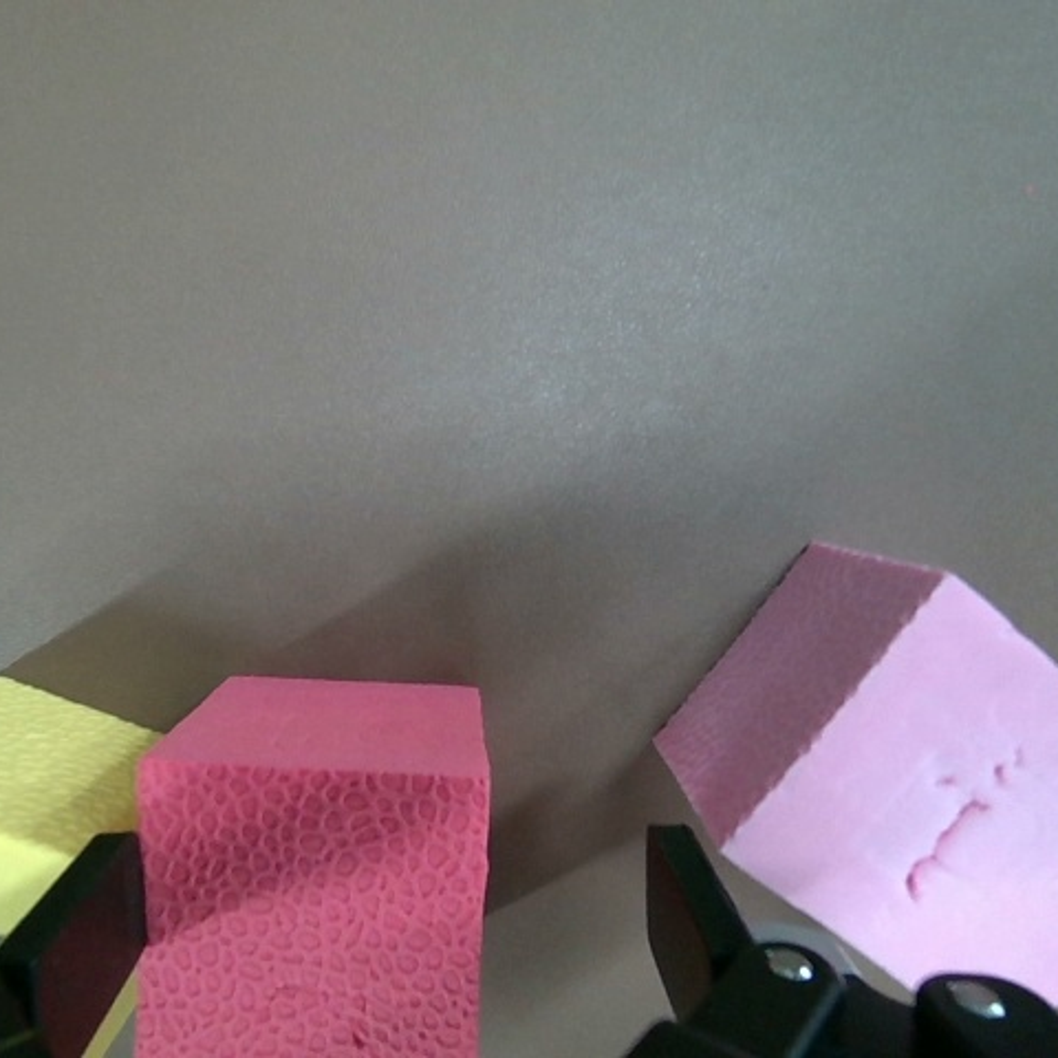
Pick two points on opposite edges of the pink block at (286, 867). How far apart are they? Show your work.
Actual span: about 5.6 cm
Edges: (145, 866), (485, 869)
Apparent span = sqrt((485 - 145)^2 + (869 - 866)^2) = 340 px
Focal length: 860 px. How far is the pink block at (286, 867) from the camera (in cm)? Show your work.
Distance from the camera = focal length * actual span / apparent span = 860 * 5.6 / 340 = 14.2 cm
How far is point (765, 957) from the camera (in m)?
0.106
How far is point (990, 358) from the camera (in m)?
0.191
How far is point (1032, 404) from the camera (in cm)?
19.2
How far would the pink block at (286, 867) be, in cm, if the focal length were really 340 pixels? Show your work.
Distance from the camera = focal length * actual span / apparent span = 340 * 5.6 / 340 = 5.6 cm
